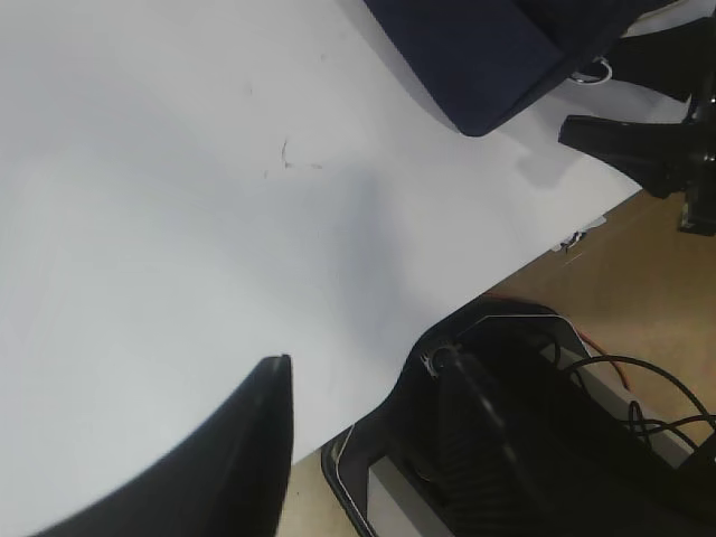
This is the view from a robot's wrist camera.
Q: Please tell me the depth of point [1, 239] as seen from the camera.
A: 0.347 m.
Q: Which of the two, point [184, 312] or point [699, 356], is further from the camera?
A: Point [699, 356].
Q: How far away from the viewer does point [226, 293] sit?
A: 0.362 m.
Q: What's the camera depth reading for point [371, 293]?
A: 0.375 m.
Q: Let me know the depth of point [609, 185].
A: 0.403 m.
